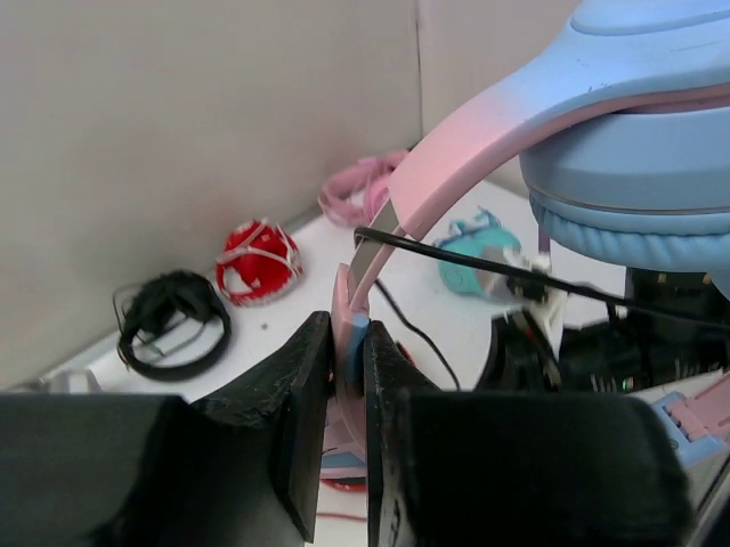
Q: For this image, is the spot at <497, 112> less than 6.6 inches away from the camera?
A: yes
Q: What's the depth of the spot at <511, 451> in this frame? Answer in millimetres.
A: 32 millimetres
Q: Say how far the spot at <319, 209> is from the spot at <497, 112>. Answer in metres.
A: 0.82 metres
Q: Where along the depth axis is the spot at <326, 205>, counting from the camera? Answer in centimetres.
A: 85 centimetres
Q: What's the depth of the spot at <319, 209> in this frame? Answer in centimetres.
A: 90 centimetres
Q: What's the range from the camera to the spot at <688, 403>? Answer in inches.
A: 7 inches
